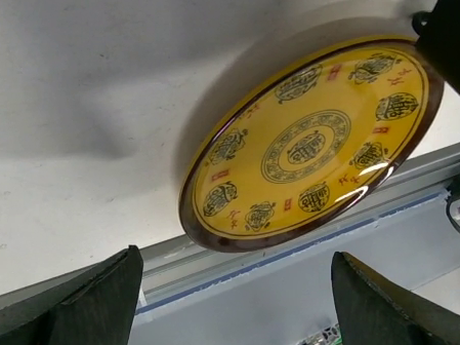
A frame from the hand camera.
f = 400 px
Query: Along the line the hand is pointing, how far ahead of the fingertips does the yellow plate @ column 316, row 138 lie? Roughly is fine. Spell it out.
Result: Eighty-six millimetres
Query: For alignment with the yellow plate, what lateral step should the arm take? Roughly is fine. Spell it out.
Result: Thirty-nine millimetres right
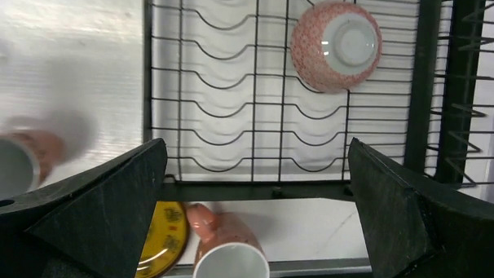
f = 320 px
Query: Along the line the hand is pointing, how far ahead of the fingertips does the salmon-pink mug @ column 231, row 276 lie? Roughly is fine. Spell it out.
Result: Seven millimetres
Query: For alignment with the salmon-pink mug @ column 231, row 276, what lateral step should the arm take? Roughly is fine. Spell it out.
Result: Thirty-seven millimetres left
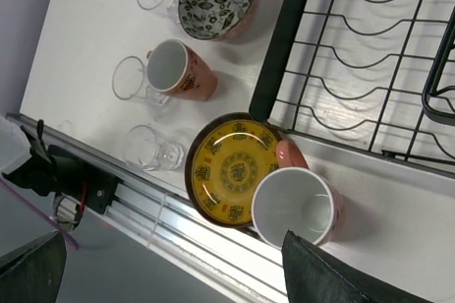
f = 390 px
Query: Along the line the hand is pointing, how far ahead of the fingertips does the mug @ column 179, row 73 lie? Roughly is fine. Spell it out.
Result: Three hundred forty-eight millimetres
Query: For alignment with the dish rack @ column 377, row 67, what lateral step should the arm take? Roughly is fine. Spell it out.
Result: Two hundred six millimetres right
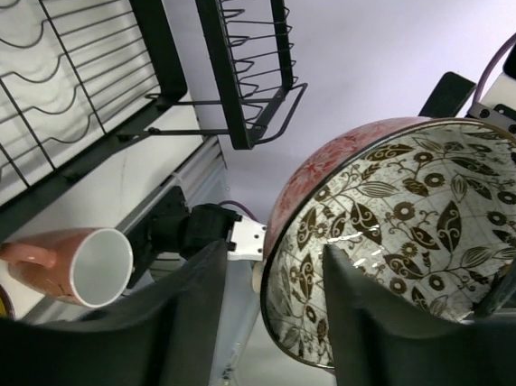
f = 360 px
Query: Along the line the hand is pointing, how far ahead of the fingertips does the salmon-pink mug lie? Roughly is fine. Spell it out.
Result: Eighty-three millimetres
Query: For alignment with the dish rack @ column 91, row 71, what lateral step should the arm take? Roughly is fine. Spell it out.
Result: Two hundred forty-four millimetres left
